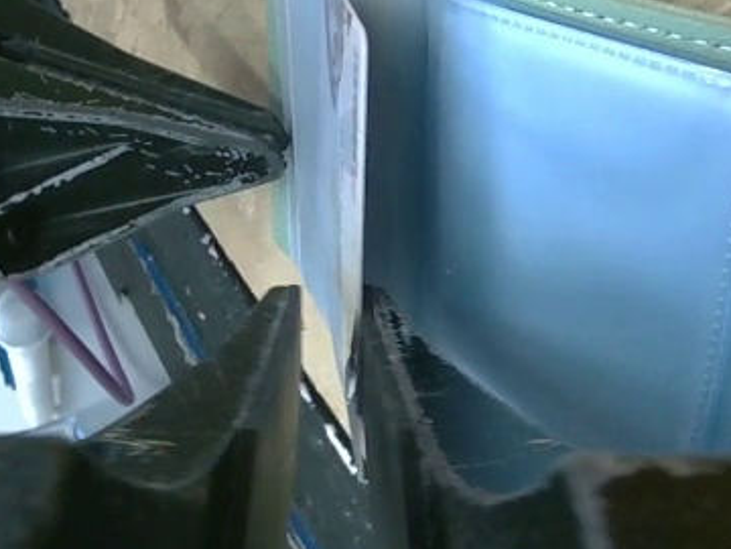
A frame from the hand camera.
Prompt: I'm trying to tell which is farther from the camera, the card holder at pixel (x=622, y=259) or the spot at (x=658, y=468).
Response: The card holder at pixel (x=622, y=259)

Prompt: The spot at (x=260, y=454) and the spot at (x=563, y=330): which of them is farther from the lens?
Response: The spot at (x=563, y=330)

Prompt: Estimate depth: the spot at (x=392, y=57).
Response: Approx. 5.8 inches

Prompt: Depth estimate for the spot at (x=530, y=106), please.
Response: Approx. 5.1 inches

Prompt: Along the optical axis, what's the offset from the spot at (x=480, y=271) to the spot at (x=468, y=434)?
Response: Approx. -2.7 inches

